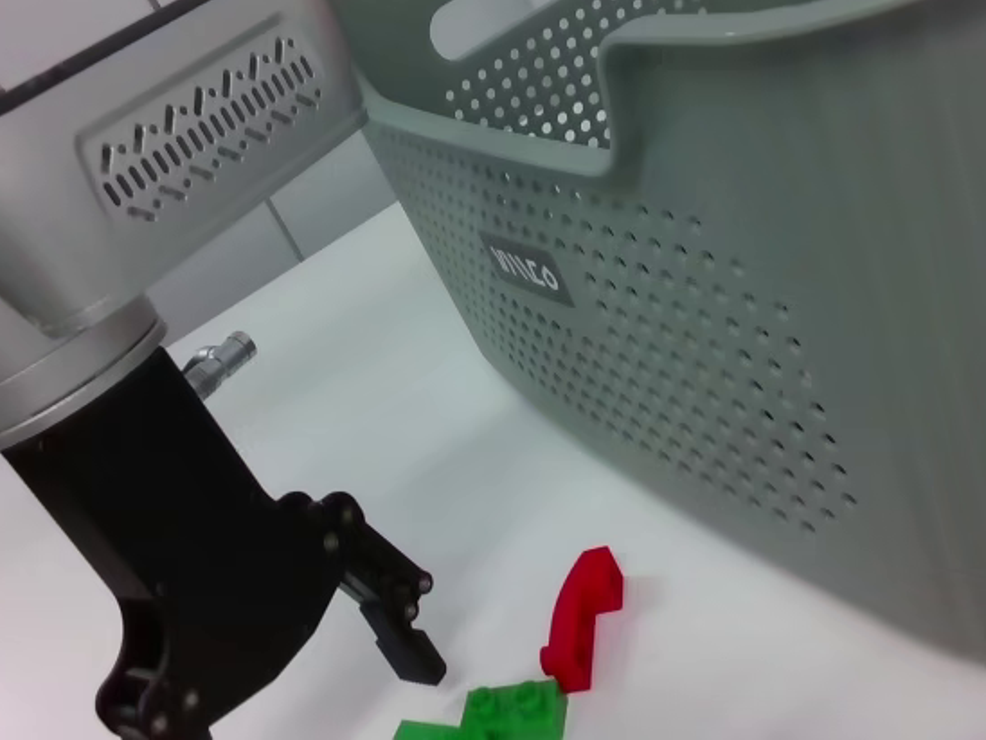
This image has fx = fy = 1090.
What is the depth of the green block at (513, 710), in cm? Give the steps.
Physical size ≈ 3.2 cm
Opposite edges: (465, 710), (565, 710)
Size in pixels = 565 - 465 = 100 px
Depth = focal length * physical size / size in pixels = 1090 * 3.2 / 100 = 34.9 cm
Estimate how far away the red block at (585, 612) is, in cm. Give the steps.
Physical size ≈ 4.7 cm
Opposite edges: (559, 682), (609, 551)
Size in pixels = sqrt((609 - 559)^2 + (682 - 551)^2) = 140 px
Depth = focal length * physical size / size in pixels = 1090 * 4.7 / 140 = 36.6 cm
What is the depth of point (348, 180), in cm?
85.0
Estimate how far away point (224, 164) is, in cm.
27.6
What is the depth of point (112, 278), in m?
0.26
